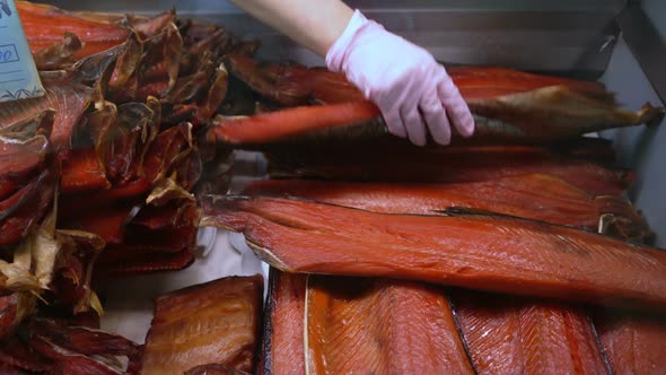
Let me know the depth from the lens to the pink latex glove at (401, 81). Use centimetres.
73 cm.

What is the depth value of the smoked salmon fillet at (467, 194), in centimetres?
78 cm.

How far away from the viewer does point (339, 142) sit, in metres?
0.79 m.

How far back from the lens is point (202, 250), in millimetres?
853 mm.

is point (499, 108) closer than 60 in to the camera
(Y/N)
Y.

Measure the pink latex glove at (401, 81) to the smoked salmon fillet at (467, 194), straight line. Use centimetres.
15 cm.

